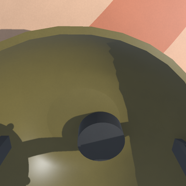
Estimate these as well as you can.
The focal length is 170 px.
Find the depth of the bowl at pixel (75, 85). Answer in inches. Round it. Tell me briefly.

From where the picture was taken, the bowl at pixel (75, 85) is about 5 inches away.

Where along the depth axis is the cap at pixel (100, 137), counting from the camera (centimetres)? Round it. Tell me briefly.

From the viewpoint of this photo, the cap at pixel (100, 137) is 12 centimetres away.

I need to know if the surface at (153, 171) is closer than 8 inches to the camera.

Yes

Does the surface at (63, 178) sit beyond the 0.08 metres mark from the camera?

Yes

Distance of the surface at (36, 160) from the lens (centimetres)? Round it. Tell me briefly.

Measured from the camera, the surface at (36, 160) is 14 centimetres away.

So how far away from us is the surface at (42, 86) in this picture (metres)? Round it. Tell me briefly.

The surface at (42, 86) sits 0.12 metres from the camera.

